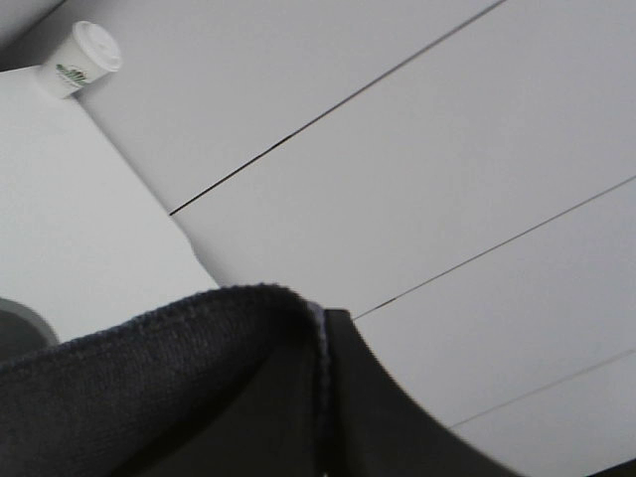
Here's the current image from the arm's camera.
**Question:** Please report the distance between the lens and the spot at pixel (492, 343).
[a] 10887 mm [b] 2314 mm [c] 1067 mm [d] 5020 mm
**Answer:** [c] 1067 mm

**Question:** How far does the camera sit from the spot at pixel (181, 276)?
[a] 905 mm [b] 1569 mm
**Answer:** [a] 905 mm

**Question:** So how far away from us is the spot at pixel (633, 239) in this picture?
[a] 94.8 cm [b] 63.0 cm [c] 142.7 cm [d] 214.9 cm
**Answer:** [a] 94.8 cm

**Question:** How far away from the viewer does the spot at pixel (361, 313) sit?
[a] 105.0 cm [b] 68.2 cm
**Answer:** [a] 105.0 cm

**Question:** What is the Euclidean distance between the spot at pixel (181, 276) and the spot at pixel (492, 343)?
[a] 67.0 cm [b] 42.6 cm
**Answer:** [a] 67.0 cm

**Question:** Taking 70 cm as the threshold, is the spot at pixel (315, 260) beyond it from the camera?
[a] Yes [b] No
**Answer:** [a] Yes

